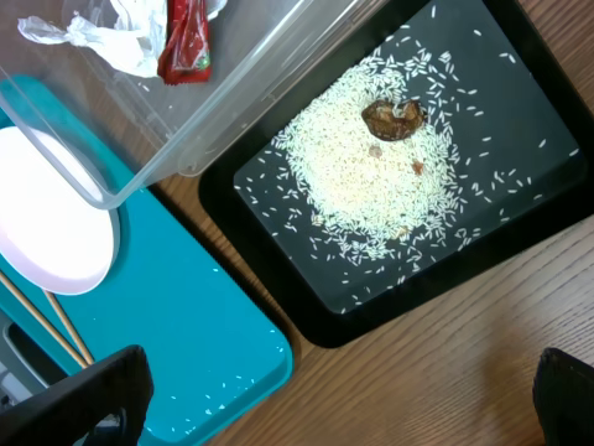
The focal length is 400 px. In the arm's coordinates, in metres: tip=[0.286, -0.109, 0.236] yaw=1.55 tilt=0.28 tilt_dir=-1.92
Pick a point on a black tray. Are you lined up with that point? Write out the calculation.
Black tray: pixel (339, 299)
Where the gripper would land: (423, 167)
Offset right in the image ≈ -0.068 m
Offset up in the image ≈ -0.128 m
Image right, in the arm's axes = (cos(yaw), sin(yaw)) = (cos(1.55), sin(1.55)) = (0.021, 1.000)
Image up, in the arm's axes = (-sin(yaw), cos(yaw)) = (-1.000, 0.021)
Move = offset right × image right + offset up × image up = -0.068 × (0.021, 1.000) + (-0.128) × (-1.000, 0.021) = (0.127, -0.071) m
Goal = tip + move = (0.286, -0.109) + (0.127, -0.071) = (0.413, -0.180) m
Length of the move = √(0.127² + (-0.071)²) = 0.145 m
Lined up (within 0.02 m)? 0.145 ≥ 0.02, so no
